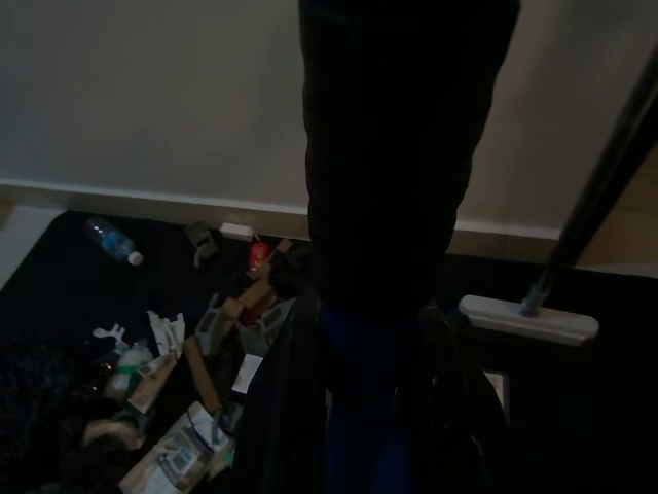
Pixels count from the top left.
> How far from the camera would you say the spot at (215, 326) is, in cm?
About 68.5 cm
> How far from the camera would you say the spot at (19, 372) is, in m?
About 0.655 m
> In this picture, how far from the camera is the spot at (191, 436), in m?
About 0.635 m
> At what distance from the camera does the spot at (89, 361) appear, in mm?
About 705 mm
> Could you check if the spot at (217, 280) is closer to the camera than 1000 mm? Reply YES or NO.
YES
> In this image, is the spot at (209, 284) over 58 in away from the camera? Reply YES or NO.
NO
